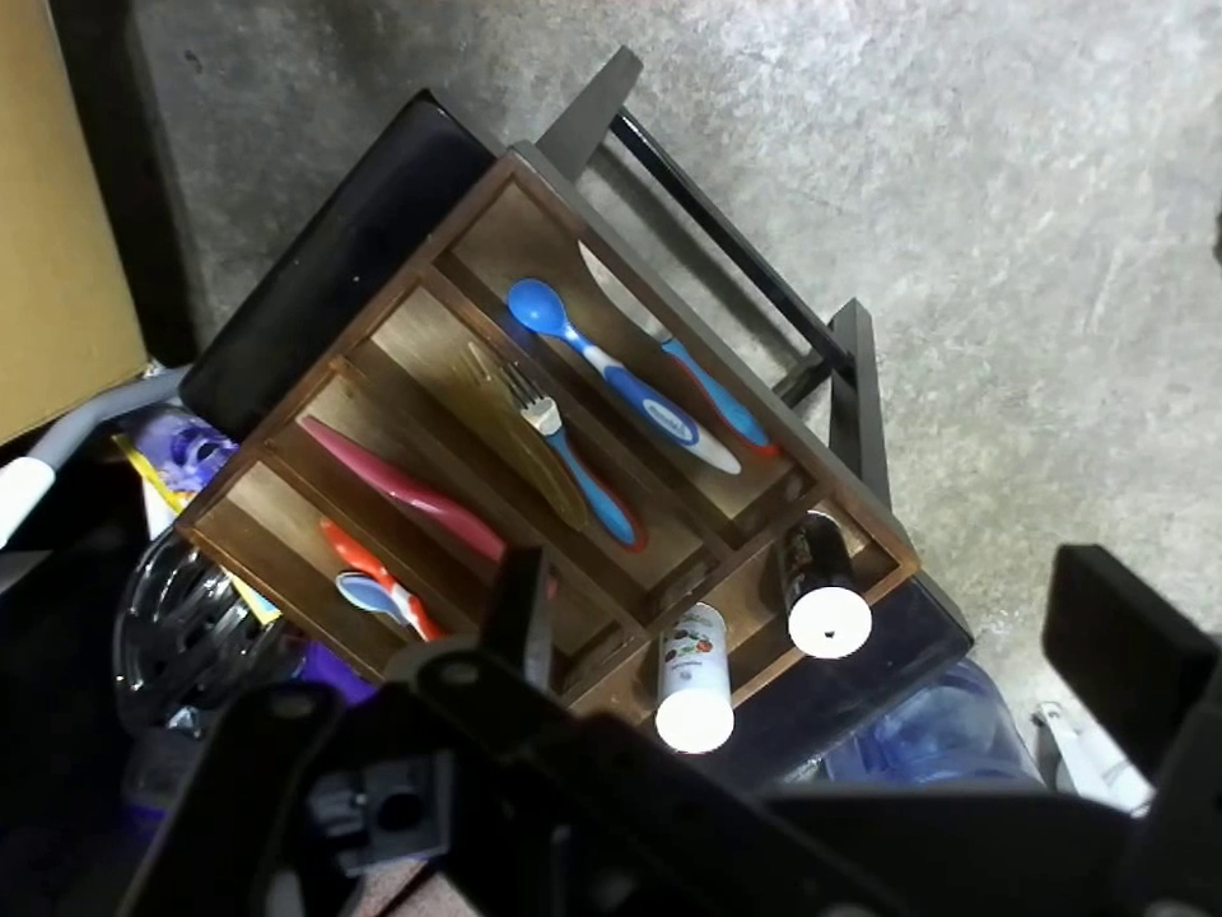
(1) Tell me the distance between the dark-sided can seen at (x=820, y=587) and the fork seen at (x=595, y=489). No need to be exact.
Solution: Roughly 14 cm.
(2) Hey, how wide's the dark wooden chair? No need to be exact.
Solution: Roughly 5 cm.
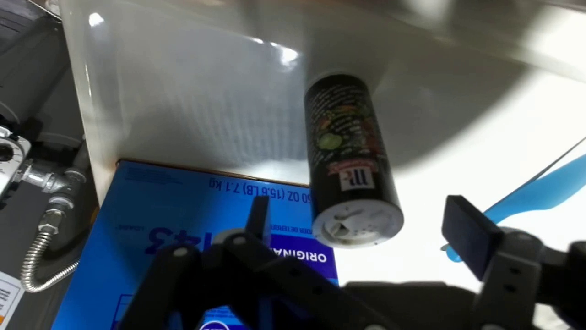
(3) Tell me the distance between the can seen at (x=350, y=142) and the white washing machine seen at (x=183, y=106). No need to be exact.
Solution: Roughly 11 cm.
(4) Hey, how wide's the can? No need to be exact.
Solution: Roughly 4 cm.
